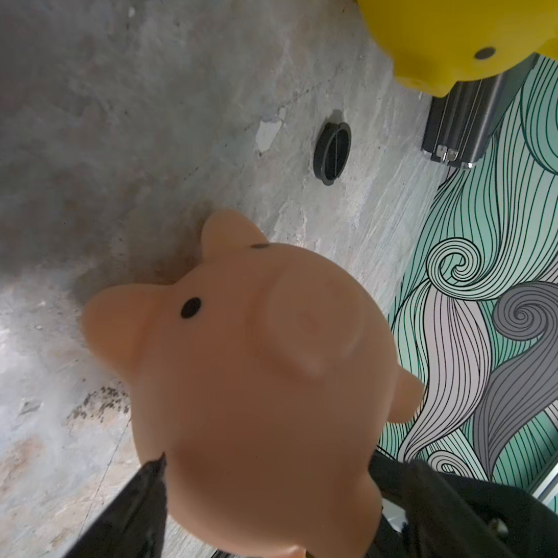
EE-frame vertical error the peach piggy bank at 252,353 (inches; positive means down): -1.0
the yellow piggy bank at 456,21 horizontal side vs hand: right
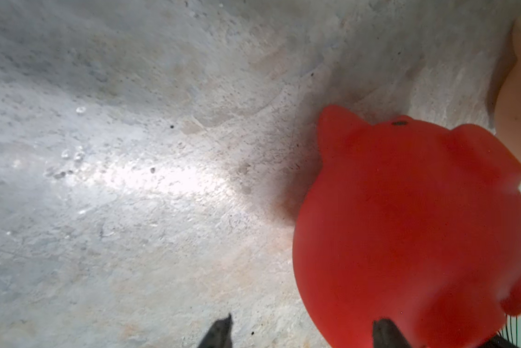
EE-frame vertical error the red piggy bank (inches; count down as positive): -0.3
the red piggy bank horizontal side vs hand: right
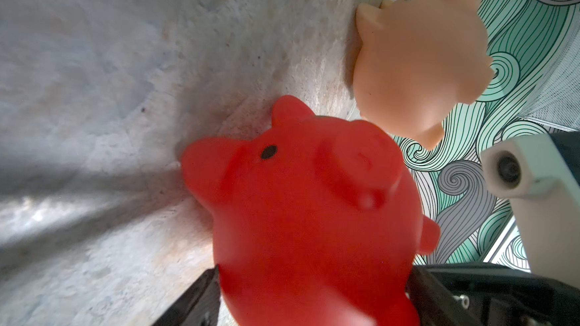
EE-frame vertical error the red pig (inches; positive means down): -1.2
